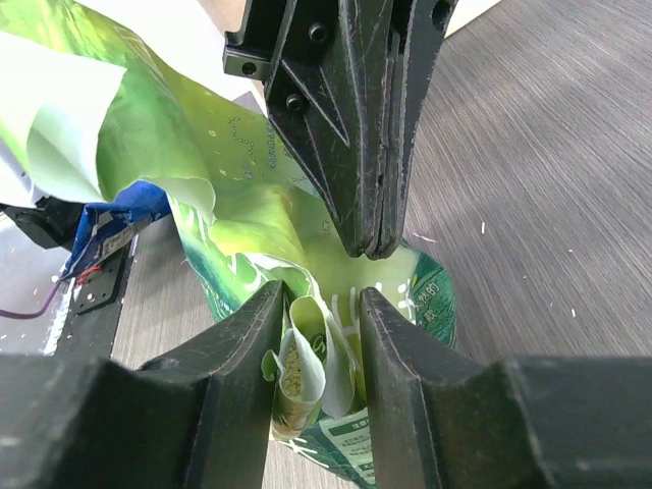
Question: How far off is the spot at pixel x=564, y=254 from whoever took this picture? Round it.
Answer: 0.28 m.

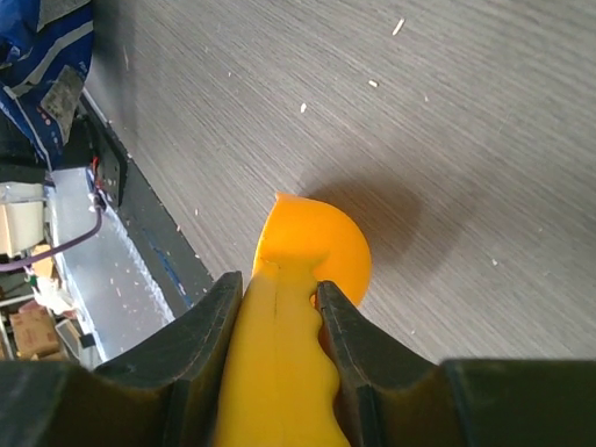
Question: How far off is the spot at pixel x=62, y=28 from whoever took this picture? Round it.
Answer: 0.45 m.

